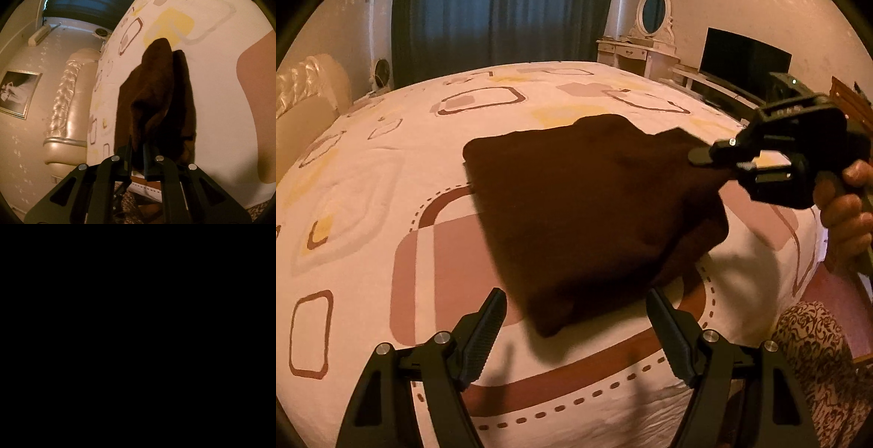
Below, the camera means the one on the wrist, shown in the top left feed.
| nearer item, the surface at (68, 51) vs the brown cloth near (155, 89) | the brown cloth near (155, 89) |
| the surface at (113, 63) range from camera | 63 centimeters |
| lens-to-cushioned headboard near (69, 107) distance | 111 centimeters |
| viewer distance to the surface at (103, 157) | 50 centimeters |
| direct distance the brown cloth near (155, 89)–the cushioned headboard near (69, 107) | 130 centimeters |
| measured distance the surface at (122, 172) to the surface at (103, 140) | 51 centimeters |
| camera-to-surface at (115, 39) distance | 84 centimeters |
| depth to the surface at (74, 81) | 126 centimeters |
